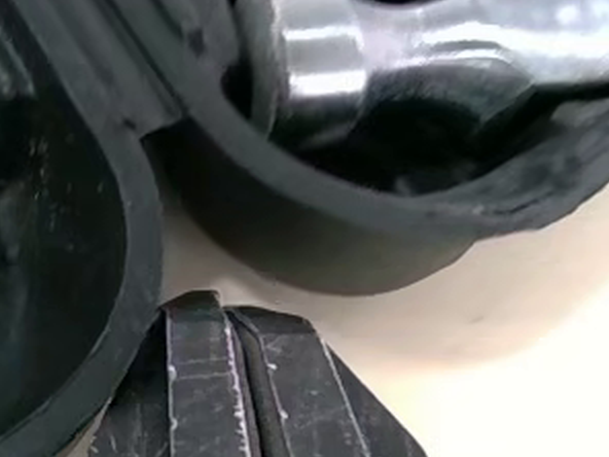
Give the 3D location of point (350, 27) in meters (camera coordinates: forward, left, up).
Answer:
(0.109, -0.006, 0.026)

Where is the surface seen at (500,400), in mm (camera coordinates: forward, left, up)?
(115, -27, -24)

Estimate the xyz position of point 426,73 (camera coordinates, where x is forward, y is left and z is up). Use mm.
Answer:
(115, -16, 21)

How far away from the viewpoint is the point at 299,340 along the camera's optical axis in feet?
0.27

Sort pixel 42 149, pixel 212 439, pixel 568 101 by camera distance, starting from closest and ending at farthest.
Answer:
1. pixel 212 439
2. pixel 42 149
3. pixel 568 101

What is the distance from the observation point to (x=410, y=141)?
122mm

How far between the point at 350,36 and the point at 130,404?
0.06m

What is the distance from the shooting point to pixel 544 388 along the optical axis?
0.387 feet

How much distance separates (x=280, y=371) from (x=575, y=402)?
5.9 centimetres

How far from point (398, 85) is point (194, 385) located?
2.23 inches

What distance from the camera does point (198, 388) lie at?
72mm

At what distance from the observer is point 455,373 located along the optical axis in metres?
0.12

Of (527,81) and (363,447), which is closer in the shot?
(363,447)

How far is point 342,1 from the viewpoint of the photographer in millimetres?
111

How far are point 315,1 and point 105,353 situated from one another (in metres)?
0.06

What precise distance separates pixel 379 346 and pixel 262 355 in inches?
1.45

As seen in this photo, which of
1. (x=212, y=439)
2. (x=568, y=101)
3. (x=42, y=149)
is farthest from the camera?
(x=568, y=101)

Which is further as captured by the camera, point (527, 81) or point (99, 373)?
point (527, 81)

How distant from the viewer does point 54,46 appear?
0.319 feet

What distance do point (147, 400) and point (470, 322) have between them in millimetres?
60

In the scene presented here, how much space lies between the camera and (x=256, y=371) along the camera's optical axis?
0.254 ft

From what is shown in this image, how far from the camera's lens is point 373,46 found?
111 millimetres

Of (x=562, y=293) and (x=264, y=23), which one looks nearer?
(x=264, y=23)
